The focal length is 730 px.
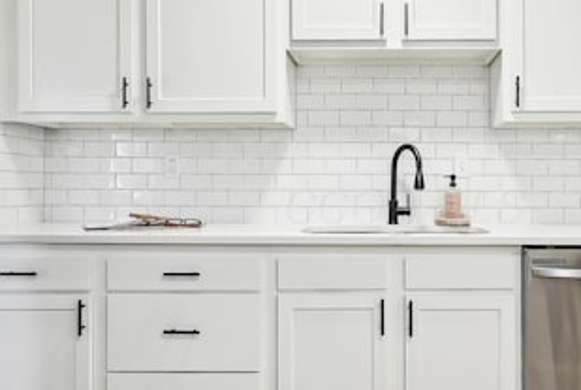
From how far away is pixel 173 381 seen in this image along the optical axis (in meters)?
2.77

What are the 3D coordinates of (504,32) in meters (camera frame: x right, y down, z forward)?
(0.88, -0.66, 2.90)

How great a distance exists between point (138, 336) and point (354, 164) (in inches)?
48.6

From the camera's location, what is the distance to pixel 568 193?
325cm

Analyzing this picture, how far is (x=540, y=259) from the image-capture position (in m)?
2.54

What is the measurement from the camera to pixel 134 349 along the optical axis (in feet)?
9.18

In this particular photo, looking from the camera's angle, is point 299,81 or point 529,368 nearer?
point 529,368

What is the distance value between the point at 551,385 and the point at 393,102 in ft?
4.84

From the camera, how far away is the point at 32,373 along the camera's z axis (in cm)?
284

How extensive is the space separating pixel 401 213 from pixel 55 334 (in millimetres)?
1480

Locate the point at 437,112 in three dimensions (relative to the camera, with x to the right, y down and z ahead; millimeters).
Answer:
(682, -386, 3337)

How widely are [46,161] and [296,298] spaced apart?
1.55m

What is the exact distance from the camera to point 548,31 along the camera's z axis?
9.42 ft

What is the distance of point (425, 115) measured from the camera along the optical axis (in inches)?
132

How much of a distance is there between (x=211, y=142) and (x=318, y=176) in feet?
1.71

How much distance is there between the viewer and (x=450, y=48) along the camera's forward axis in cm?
294

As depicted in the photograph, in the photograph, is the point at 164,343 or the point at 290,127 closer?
the point at 164,343

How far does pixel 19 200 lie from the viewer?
343 cm

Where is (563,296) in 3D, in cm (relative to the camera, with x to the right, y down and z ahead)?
(98, 37, 252)

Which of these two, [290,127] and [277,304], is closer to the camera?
[277,304]

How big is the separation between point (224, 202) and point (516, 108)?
1407 mm
